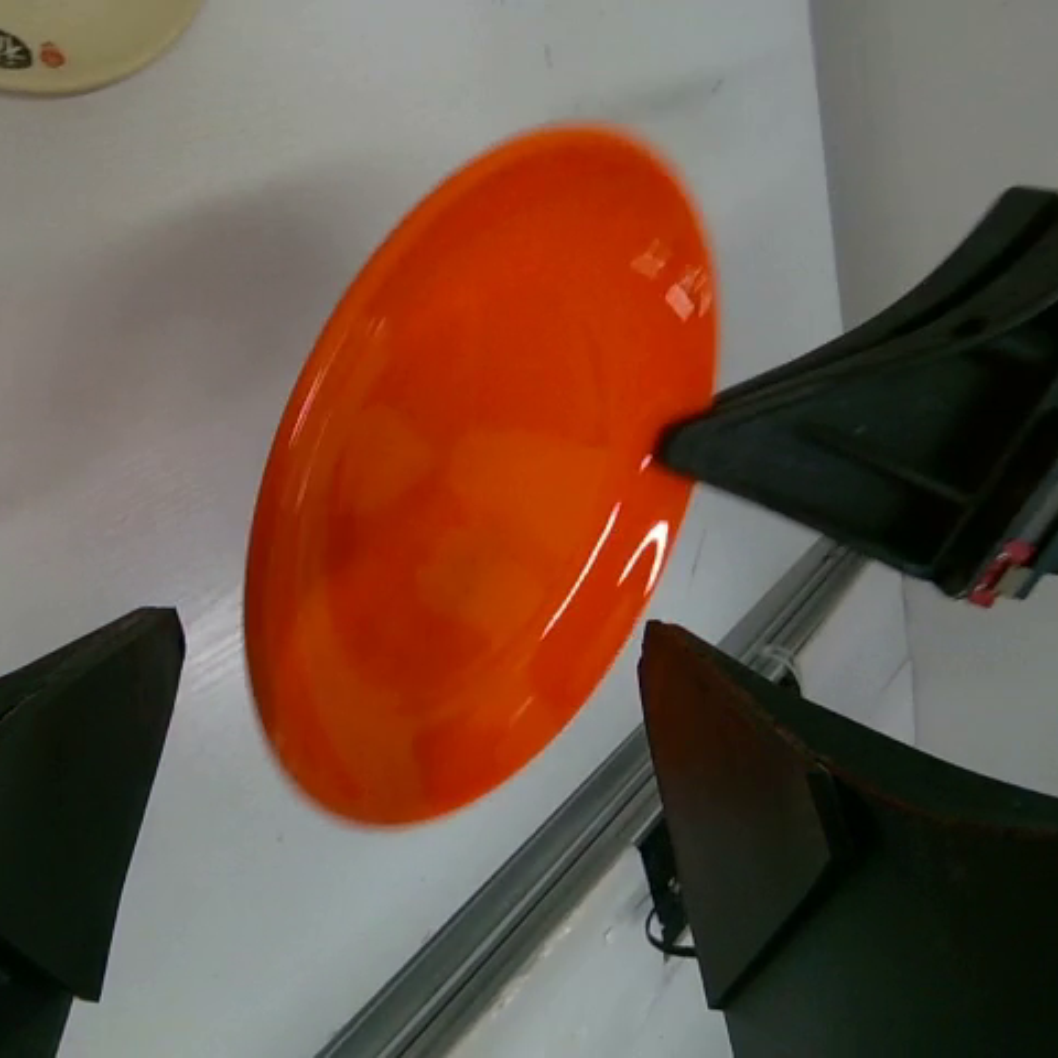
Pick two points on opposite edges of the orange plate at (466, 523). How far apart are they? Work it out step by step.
Actual size ≈ 14.2 cm
Edges: (344, 814), (616, 132)
Apparent size = √((616 - 344)² + (814 - 132)²) = 734 px
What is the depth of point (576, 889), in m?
0.511
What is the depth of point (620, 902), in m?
0.532
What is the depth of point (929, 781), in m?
0.078
